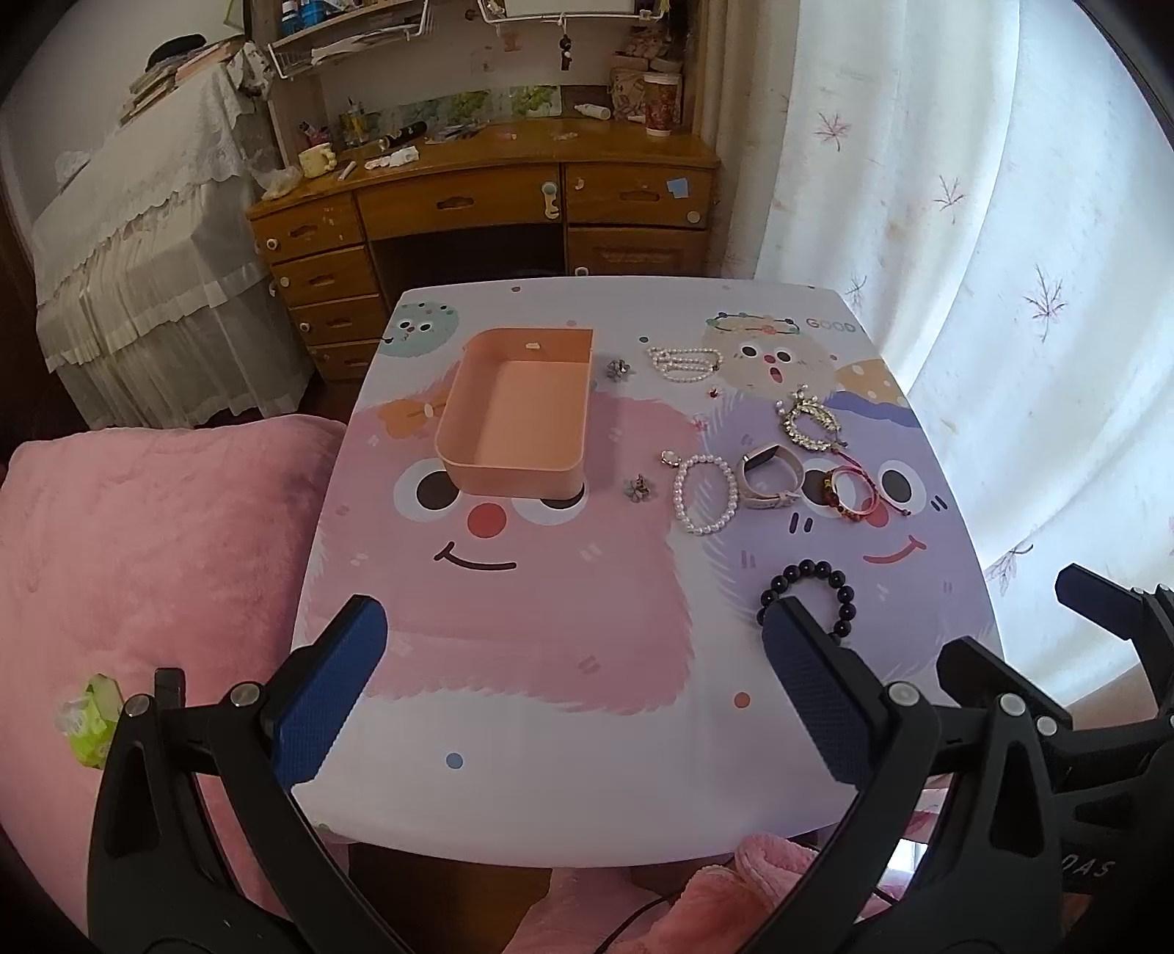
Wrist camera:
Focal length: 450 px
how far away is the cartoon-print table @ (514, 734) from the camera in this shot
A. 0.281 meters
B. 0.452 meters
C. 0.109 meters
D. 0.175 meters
A. 0.281 meters
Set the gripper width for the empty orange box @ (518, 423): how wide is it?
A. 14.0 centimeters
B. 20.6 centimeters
A. 14.0 centimeters
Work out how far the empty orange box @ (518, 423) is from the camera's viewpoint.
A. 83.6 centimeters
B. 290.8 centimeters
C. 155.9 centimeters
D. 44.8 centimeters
D. 44.8 centimeters
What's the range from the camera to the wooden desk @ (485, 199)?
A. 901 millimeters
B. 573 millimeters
A. 901 millimeters
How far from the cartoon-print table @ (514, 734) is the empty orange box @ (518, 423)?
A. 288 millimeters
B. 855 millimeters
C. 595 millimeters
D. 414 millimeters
A. 288 millimeters
